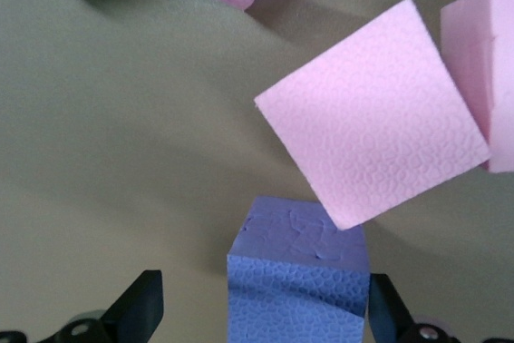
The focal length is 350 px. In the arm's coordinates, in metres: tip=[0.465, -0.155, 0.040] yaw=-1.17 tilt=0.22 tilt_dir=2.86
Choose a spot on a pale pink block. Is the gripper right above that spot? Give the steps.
Pale pink block: pixel (373, 120)
Going straight down, the gripper lands at: (266, 291)
Error right in the image ≈ 0.044 m
Error up in the image ≈ 0.083 m
Image right, in the arm's axes = (cos(yaw), sin(yaw)) = (cos(-1.17), sin(-1.17)) = (0.390, -0.921)
Image up, in the arm's axes = (-sin(yaw), cos(yaw)) = (0.921, 0.390)
Move = error right * image right + error up * image up = 0.044 * (0.390, -0.921) + 0.083 * (0.921, 0.390) = (0.094, -0.008) m
Target = tip + move = (0.465, -0.155) + (0.094, -0.008) = (0.559, -0.163) m
Distance to move = sqrt(0.094^2 + (-0.008)^2) = 0.094 m
Lined up (within 0.02 m)? 0.094 >= 0.02, so no
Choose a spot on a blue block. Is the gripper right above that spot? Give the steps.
Blue block: pixel (298, 271)
Going straight down, the gripper lands at: (266, 291)
Error right in the image ≈ 0.018 m
Error up in the image ≈ 0.021 m
Image right, in the arm's axes = (cos(yaw), sin(yaw)) = (cos(-1.17), sin(-1.17)) = (0.390, -0.921)
Image up, in the arm's axes = (-sin(yaw), cos(yaw)) = (0.921, 0.390)
Move = error right * image right + error up * image up = 0.018 * (0.390, -0.921) + 0.021 * (0.921, 0.390) = (0.026, -0.008) m
Target = tip + move = (0.465, -0.155) + (0.026, -0.008) = (0.491, -0.163) m
Distance to move = sqrt(0.026^2 + (-0.008)^2) = 0.027 m
Lined up (within 0.02 m)? 0.027 >= 0.02, so no
